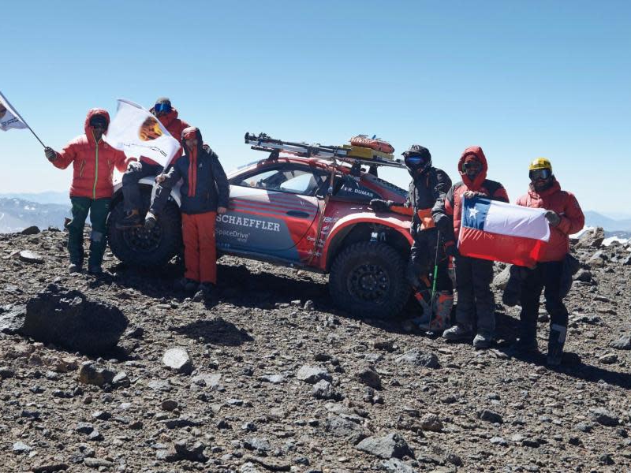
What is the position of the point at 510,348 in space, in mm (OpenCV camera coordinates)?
(1993, 1147, 7041)

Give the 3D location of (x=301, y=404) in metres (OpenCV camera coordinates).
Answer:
(-0.10, 1.27, 5.19)

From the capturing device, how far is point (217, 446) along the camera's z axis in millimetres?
4339

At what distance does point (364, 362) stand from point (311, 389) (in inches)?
39.1

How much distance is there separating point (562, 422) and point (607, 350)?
2.42m

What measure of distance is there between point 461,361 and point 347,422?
2.26 metres

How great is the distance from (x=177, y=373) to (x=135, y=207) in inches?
138

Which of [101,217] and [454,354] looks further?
[101,217]

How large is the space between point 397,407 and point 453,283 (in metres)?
2.56

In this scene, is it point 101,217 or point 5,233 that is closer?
point 101,217

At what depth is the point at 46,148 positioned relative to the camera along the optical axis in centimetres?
842

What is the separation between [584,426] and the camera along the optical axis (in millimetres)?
5272

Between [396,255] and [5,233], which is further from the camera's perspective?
[5,233]

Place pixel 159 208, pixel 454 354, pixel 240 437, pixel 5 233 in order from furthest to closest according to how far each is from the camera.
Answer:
pixel 5 233 > pixel 159 208 > pixel 454 354 > pixel 240 437

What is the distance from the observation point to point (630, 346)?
24.4 feet

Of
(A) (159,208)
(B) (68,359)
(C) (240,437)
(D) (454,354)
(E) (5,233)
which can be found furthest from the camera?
(E) (5,233)

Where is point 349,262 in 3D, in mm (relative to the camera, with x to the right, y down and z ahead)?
(382, 301, 7856)

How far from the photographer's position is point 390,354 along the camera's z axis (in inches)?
265

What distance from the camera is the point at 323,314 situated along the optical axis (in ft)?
25.7

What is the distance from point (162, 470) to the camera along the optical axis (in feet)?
13.2

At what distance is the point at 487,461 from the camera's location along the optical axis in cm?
458

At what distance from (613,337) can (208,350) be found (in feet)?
15.4

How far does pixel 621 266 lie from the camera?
37.8 feet
